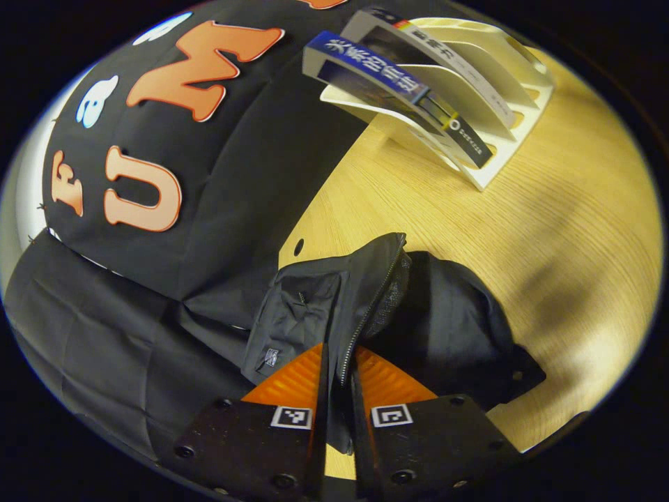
> how about the black fabric schoolbag located at <441, 321>, is it farther than 20 cm from the camera
Write 1 for yes and 0 for no.
0
> Quick one: the spot at pixel <345, 163> or the spot at pixel <486, 197>, which is farther out from the camera?
The spot at pixel <345, 163>
> camera to the spot at pixel <285, 286> distance pls
Use centimetres.
39.7 cm
